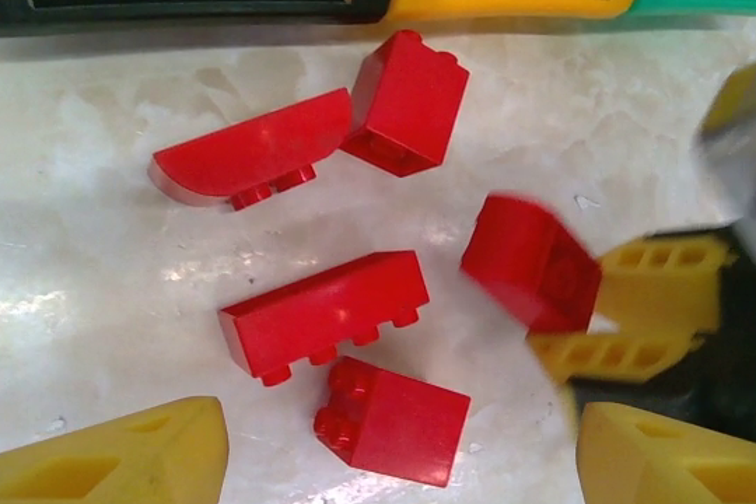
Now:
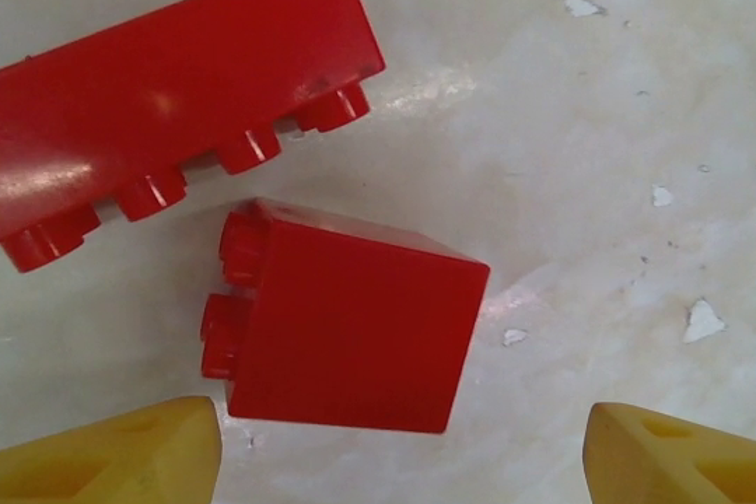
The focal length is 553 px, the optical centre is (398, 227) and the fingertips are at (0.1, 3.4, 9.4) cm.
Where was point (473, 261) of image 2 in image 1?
[462, 394]
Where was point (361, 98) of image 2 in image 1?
[416, 314]
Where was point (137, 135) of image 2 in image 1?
[328, 327]
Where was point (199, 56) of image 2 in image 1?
[358, 294]
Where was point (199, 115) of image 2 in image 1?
[355, 319]
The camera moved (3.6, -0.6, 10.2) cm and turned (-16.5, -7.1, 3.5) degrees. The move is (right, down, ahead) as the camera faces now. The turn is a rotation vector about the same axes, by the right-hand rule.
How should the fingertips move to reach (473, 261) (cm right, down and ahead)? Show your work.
In image 1: (462, 394)
Lens distortion: small
With the camera's turn undone = (462, 394) rotated by (16.5, 7.1, -3.5) degrees = (534, 226)
Shift in x = 534 - 473 = 61 px
Pixels from centre = 534 - 398 = 136 px
Depth = (focal length * move right - pixels from centre * move ahead) / shift = (553 * 3.6 - 136 * 10.2) / 61 = (1990.8 - 1387.2) / 61 = 603.6 / 61 = 9.9 cm
Right of the camera = (x - centre x) * depth / focal length = (473 - 398) * 9.9 / 553 = 1.3 cm
Down from the camera = (y - centre y) * depth / focal length = (261 - 227) * 9.9 / 553 = 0.6 cm
Offset = (right, down, depth) - fingertips = (1.3, 0.6, 9.9) - (0.1, 3.4, 9.4) = (1.2, -2.8, 0.5) cm
Between the fingers? no
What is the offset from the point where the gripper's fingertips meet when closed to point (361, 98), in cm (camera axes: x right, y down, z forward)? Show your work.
In image 1: (416, 314)
Lens distortion: small
With the camera's turn undone = (416, 314) rotated by (16.5, 7.1, -3.5) degrees = (486, 150)
Shift in x = 486 - 361 = 125 px
Pixels from centre = 486 - 398 = 88 px
Depth = (focal length * move right - pixels from centre * move ahead) / shift = (553 * 3.6 - 88 * 10.2) / 125 = (1990.8 - 897.6) / 125 = 1093.2 / 125 = 8.7 cm
Right of the camera = (x - centre x) * depth / focal length = (361 - 398) * 8.7 / 553 = -0.6 cm
Down from the camera = (y - centre y) * depth / focal length = (98 - 227) * 8.7 / 553 = -2.0 cm
Offset = (right, down, depth) - fingertips = (-0.6, -2.0, 8.7) - (0.1, 3.4, 9.4) = (-0.7, -5.4, -0.7) cm
Between the fingers? no
